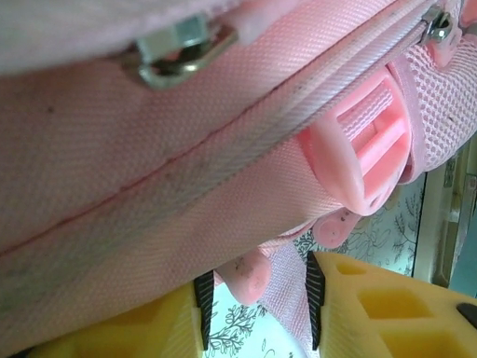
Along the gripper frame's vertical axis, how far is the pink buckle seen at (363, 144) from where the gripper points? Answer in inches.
Move 1.0 inches up.
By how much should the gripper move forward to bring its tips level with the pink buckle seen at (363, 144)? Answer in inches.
The pink buckle seen at (363, 144): 0.7 inches.
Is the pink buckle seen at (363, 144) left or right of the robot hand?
Right, judging by the image.
